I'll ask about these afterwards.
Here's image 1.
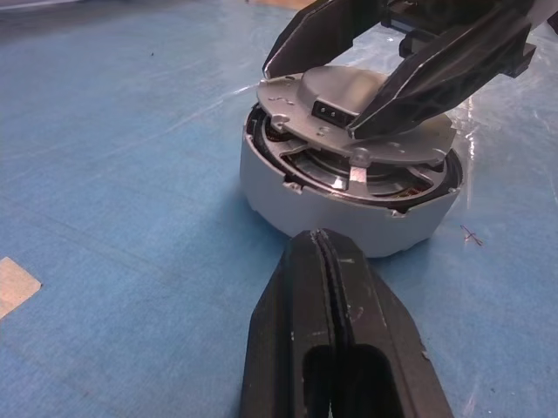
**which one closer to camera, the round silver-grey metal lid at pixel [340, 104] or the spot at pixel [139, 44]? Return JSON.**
{"value": "round silver-grey metal lid at pixel [340, 104]"}

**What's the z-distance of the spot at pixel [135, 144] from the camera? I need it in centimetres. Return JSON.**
{"value_cm": 20.2}

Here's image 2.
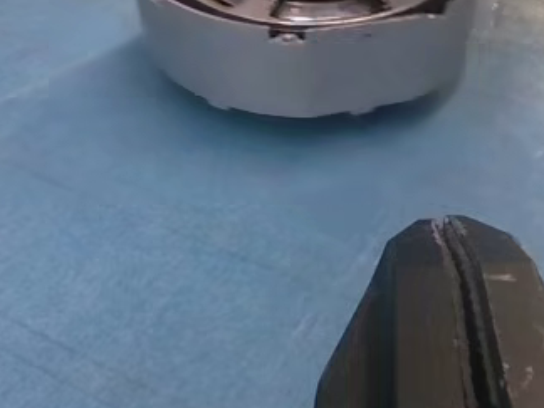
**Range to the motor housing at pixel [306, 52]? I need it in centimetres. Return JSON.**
{"value_cm": 14.8}

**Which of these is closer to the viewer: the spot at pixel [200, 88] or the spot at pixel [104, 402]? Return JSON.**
{"value": "spot at pixel [104, 402]"}

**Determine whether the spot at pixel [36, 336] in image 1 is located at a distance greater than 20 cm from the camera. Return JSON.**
{"value": false}

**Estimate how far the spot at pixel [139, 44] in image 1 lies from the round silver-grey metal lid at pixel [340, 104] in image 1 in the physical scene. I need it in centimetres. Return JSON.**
{"value_cm": 31.4}

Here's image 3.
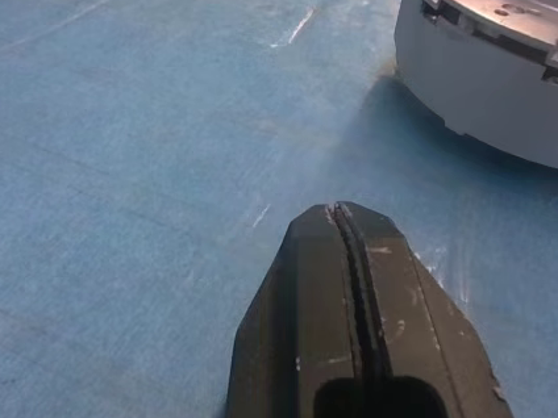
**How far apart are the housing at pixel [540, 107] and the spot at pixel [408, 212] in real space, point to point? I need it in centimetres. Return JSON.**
{"value_cm": 3.8}

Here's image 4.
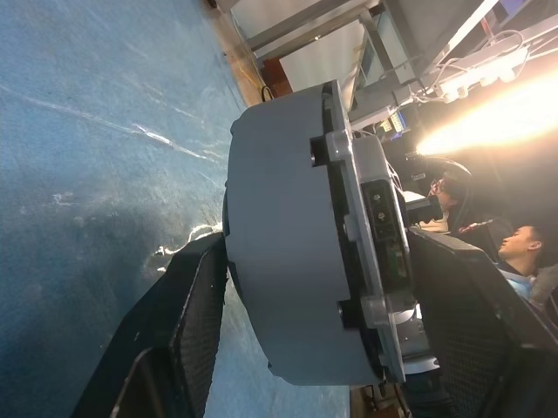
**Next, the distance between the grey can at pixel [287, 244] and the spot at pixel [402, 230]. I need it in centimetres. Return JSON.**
{"value_cm": 3.0}

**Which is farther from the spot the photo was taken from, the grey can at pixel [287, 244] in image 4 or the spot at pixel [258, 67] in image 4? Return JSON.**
{"value": "spot at pixel [258, 67] in image 4"}

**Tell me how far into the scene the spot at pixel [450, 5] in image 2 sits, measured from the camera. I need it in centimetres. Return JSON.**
{"value_cm": 15.2}

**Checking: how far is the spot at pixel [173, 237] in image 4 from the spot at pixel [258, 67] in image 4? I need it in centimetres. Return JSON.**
{"value_cm": 86.0}

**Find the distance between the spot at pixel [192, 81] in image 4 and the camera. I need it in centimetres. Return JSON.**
{"value_cm": 32.1}

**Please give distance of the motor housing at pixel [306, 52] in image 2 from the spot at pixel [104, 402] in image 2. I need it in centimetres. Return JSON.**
{"value_cm": 8.2}

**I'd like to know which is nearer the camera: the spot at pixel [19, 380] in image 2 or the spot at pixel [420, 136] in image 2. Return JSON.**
{"value": "spot at pixel [19, 380] in image 2"}

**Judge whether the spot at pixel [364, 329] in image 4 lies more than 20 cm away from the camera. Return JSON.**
{"value": false}

